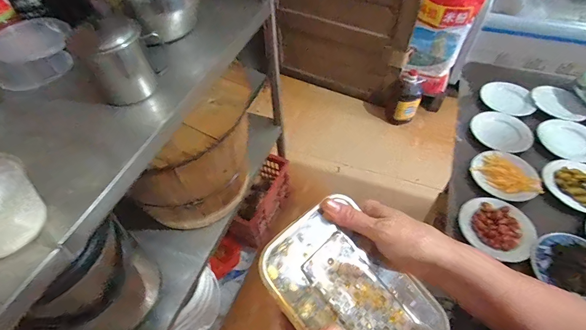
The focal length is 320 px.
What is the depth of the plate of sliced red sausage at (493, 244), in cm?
59.1
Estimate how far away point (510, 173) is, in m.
0.66
